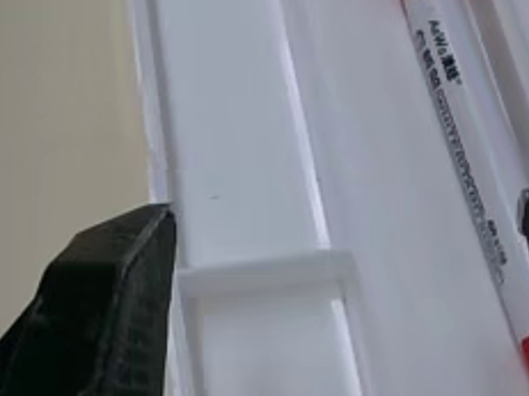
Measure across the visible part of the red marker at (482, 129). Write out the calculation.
Real size ≈ 1.4 cm
Opposite edges: (448, 141), (504, 122)
Size in pixels = √((504 − 448)² + (141 − 122)²) = 59 px
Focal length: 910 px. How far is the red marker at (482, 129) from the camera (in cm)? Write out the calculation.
Depth = focal length × real size / size in pixels = 910 × 1.4 / 59 = 21.6 cm
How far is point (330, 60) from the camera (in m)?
0.222
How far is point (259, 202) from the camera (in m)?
0.204
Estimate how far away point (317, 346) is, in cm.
18.9
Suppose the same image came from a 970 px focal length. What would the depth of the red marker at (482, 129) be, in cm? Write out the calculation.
Depth = focal length × real size / size in pixels = 970 × 1.4 / 59 = 23.0 cm
